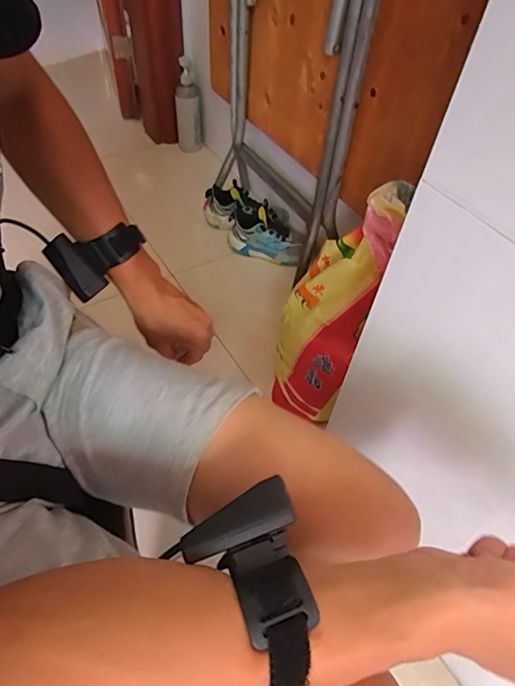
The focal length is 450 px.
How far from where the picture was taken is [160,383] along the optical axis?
39.0 cm

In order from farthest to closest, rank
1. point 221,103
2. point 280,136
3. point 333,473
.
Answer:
point 221,103 → point 280,136 → point 333,473

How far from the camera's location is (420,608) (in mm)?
225

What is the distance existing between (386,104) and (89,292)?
22.42 inches

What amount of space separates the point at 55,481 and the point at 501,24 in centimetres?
51.4

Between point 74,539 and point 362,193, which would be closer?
point 74,539

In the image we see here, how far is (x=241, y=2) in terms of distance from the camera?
909 mm

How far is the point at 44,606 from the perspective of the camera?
21.8cm

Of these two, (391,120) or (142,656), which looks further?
(391,120)

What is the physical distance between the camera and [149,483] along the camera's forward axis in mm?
389

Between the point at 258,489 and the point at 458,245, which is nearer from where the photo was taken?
the point at 258,489

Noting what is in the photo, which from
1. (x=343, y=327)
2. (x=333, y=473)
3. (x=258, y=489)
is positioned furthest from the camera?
(x=343, y=327)

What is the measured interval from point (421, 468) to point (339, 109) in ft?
2.057

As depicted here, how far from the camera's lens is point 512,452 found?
15.93 inches

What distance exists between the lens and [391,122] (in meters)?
0.729

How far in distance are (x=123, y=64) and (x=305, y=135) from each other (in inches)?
33.78

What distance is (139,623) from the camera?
21.4 cm

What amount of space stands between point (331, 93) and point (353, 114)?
80 mm

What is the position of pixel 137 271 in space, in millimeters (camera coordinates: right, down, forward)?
(-138, -81, 516)

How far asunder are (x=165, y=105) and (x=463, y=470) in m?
1.374

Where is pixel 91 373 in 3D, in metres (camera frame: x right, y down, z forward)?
(-0.148, 0.027, 0.404)

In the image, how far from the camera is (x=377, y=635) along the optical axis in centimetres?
21.7

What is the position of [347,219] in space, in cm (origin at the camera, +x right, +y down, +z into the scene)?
(18.2, -25.0, 91.5)
